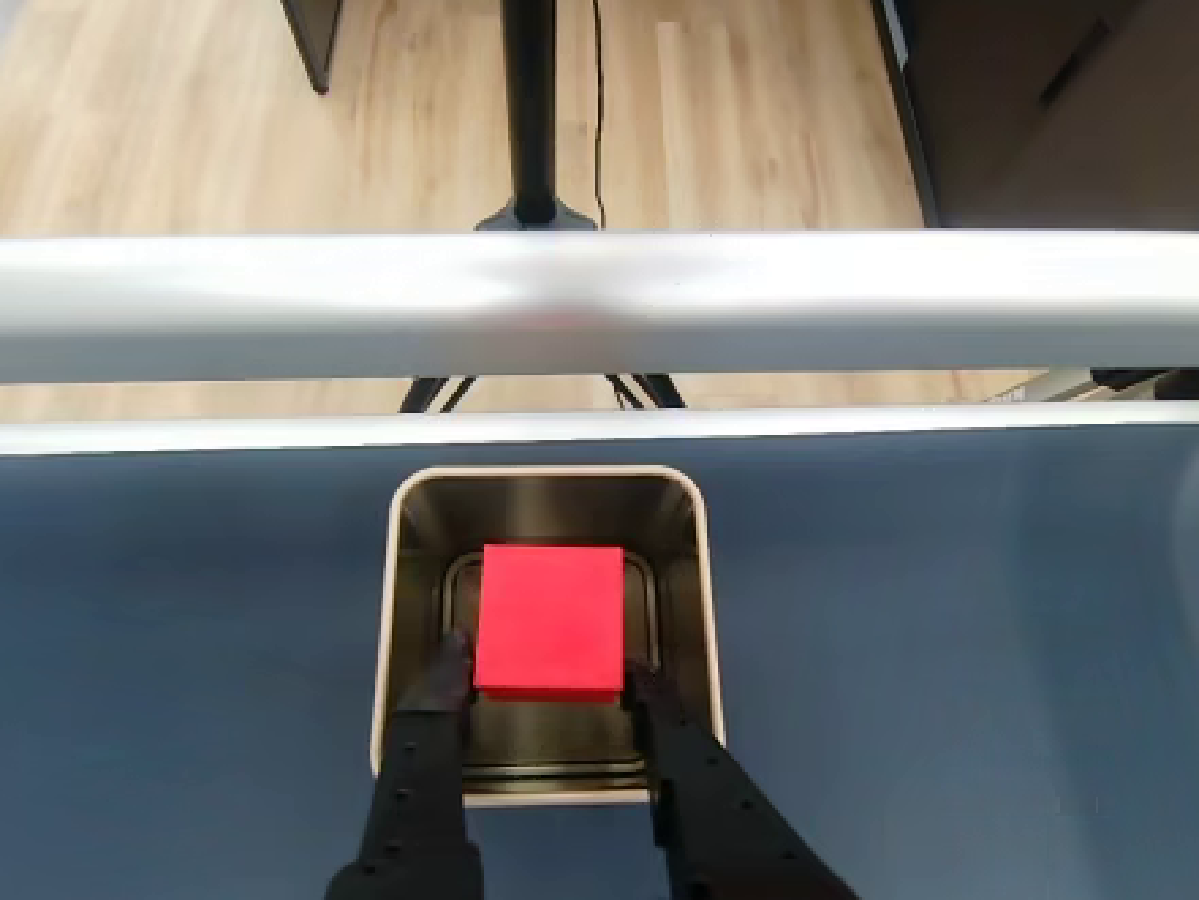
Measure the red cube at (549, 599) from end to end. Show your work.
Physical size ≈ 3.5 cm
Endpoints: (549, 545), (549, 700)
Size in the image = 700 − 545 = 155 px
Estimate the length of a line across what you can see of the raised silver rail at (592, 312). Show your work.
Physical size ≈ 3.6 cm
Endpoints: (591, 236), (593, 375)
Size in the image = √((593 − 591)² + (375 − 236)²) = 139 px
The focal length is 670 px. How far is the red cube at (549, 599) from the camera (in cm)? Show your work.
Distance = focal length × physical size / size in the image = 670 × 3.5 / 155 = 15.1 cm
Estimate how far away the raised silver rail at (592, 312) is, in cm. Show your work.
Distance = focal length × physical size / size in the image = 670 × 3.6 / 139 = 17.4 cm
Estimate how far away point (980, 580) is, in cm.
24.0
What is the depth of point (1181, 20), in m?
0.705
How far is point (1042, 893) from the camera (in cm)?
21.3
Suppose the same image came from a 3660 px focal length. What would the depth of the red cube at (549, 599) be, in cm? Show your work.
Distance = focal length × physical size / size in the image = 3660 × 3.5 / 155 = 82.6 cm
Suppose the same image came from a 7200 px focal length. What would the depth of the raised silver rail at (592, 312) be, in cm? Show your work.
Distance = focal length × physical size / size in the image = 7200 × 3.6 / 139 = 186.5 cm
